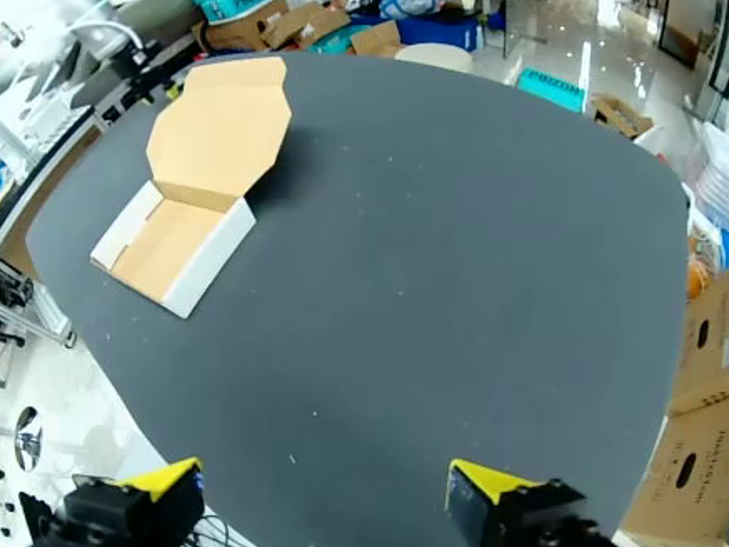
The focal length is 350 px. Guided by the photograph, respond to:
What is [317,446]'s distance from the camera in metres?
0.259

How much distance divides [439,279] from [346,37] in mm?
1984

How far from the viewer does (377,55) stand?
1.729m

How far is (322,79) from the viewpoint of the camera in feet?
1.870

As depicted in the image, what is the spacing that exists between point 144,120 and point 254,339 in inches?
27.47

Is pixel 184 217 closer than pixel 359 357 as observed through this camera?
No

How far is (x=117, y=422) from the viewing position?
1.055 meters

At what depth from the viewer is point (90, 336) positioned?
1.175 ft

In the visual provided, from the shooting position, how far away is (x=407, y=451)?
249 millimetres

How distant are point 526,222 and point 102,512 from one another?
1.288 feet

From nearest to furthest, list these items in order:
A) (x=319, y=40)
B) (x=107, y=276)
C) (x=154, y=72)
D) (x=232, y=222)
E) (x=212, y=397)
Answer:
(x=212, y=397)
(x=232, y=222)
(x=107, y=276)
(x=154, y=72)
(x=319, y=40)

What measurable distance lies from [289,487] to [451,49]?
162.7 cm

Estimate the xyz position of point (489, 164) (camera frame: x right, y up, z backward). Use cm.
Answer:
(15.4, 13.7, -39.6)

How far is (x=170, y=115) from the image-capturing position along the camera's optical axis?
16.63 inches

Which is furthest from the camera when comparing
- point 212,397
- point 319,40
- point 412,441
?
point 319,40

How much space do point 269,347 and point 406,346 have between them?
12.5 centimetres

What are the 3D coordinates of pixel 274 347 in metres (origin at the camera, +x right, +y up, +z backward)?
(-0.083, -0.068, -0.310)

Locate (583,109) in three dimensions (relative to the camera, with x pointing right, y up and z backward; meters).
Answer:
(1.090, 0.853, -1.350)

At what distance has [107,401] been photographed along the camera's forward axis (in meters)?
1.114

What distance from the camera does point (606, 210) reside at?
345mm

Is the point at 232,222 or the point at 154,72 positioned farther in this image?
the point at 154,72

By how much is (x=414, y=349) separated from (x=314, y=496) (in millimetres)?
149

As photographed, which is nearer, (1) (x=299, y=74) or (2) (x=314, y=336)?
(2) (x=314, y=336)
